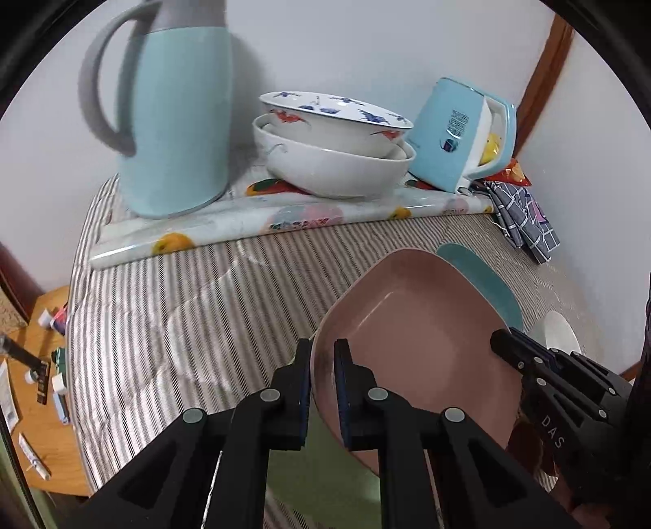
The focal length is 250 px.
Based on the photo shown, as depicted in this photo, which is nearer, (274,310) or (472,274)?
(274,310)

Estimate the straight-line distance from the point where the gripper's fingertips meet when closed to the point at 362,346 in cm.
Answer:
3.1

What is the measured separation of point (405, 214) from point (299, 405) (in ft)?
0.88

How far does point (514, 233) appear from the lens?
14.09 inches

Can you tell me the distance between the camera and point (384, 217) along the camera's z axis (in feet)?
0.90

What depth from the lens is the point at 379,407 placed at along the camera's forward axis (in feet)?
0.23

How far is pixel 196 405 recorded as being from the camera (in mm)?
135

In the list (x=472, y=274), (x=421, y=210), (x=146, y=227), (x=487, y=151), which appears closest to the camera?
(x=146, y=227)

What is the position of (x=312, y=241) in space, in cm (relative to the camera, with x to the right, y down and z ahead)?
(-0.8, -3.9, 23.9)

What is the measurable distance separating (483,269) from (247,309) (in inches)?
10.18

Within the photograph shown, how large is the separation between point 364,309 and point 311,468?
0.11 m

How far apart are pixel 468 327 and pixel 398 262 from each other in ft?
0.24

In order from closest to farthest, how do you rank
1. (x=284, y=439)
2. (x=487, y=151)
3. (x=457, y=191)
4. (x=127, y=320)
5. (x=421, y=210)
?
(x=284, y=439) → (x=127, y=320) → (x=421, y=210) → (x=457, y=191) → (x=487, y=151)

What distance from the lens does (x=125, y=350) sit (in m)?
0.14

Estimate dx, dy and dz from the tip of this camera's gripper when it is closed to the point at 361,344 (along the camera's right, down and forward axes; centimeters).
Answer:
(2.5, 0.3, 1.8)

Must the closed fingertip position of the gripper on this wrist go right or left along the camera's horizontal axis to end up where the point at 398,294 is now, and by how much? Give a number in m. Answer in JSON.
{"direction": "right", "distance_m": 0.055}

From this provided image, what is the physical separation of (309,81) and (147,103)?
0.24 meters

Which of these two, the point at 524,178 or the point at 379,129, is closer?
the point at 379,129

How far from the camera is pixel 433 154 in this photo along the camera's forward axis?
33.8 centimetres

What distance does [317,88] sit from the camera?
0.28m

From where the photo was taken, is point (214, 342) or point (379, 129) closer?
point (214, 342)

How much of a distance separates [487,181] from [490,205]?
0.05 meters

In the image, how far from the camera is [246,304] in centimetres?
18.6

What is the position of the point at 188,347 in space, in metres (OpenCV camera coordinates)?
(-0.094, 0.046, 0.155)

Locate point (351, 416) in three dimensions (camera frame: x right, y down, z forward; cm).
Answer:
(0.9, 4.1, 6.9)

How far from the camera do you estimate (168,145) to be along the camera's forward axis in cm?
15.6

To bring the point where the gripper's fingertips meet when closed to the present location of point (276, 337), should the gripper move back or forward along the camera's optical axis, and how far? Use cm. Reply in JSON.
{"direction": "forward", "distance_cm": 4.7}
